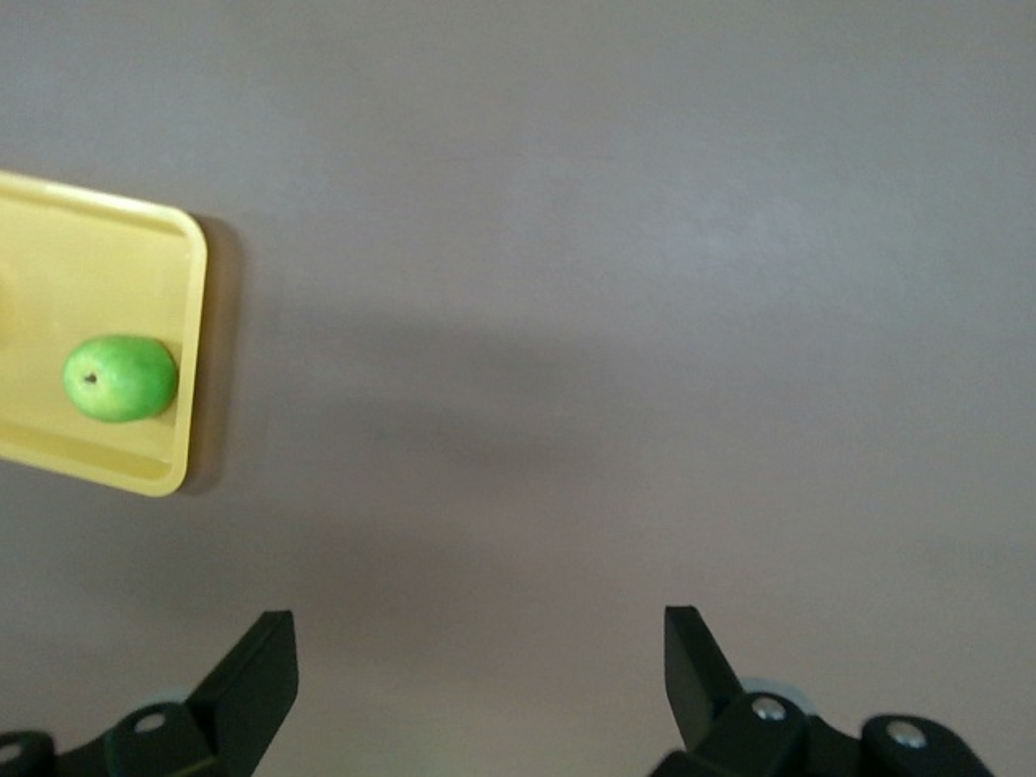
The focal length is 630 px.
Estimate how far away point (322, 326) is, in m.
0.555
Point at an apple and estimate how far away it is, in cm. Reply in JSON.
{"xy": [120, 377], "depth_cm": 52.8}
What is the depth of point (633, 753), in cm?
58.1
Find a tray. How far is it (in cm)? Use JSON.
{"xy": [97, 462], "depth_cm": 59.1}
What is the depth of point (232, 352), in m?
0.574
